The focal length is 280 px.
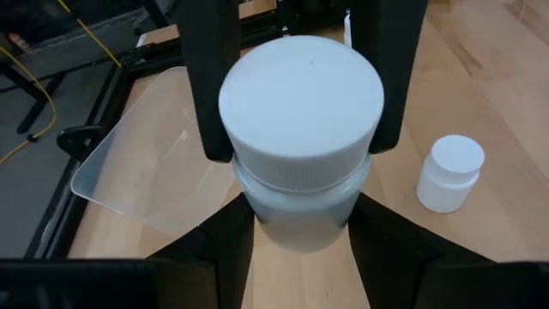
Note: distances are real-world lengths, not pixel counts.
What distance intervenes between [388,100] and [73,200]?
0.429 metres

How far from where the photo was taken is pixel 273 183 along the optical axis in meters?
0.067

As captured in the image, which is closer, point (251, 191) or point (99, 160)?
point (251, 191)

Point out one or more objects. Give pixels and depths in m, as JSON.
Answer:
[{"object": "basket", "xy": [141, 159], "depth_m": 0.358}]

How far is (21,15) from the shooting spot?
2575mm

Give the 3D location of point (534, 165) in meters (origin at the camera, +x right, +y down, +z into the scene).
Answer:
(0.240, 0.008, 0.255)

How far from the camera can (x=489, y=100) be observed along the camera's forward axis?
30.6cm

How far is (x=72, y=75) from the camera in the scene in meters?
2.410

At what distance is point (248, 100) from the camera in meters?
0.063

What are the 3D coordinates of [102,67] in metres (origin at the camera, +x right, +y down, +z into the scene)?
(-1.480, -0.762, 2.334)

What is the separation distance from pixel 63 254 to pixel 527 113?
0.549 metres

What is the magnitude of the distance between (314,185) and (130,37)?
284.6 cm

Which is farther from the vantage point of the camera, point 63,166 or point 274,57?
point 63,166

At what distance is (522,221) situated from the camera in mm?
233

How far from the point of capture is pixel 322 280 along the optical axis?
0.249 metres

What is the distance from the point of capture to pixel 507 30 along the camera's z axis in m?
0.356

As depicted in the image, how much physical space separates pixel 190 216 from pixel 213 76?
0.887 ft

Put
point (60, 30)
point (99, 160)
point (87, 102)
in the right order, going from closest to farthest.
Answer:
point (99, 160) → point (87, 102) → point (60, 30)
